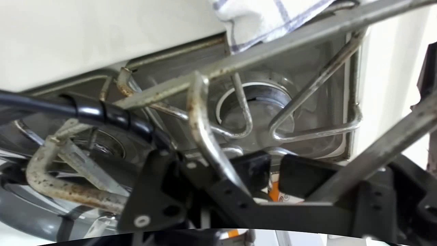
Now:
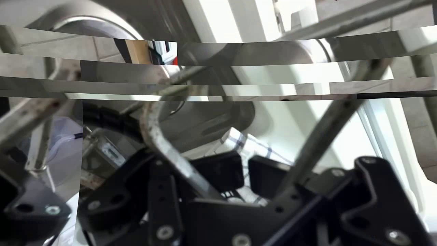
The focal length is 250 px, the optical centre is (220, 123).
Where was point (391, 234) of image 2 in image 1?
on the gripper
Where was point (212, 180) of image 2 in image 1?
on the gripper
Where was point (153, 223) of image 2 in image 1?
on the gripper
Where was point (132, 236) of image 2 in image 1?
on the gripper
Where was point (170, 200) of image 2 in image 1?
on the gripper
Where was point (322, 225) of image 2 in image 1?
on the gripper
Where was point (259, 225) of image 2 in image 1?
on the gripper
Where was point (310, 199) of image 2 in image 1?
on the gripper
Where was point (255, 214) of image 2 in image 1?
on the gripper
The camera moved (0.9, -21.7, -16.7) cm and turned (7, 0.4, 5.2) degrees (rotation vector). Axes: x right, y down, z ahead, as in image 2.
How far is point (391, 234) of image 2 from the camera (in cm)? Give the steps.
In image 1: it moves with the camera, so can't triangulate
Depth ≈ 7.3 cm
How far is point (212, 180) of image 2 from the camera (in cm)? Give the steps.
In image 1: it moves with the camera, so can't triangulate
Depth ≈ 12.3 cm
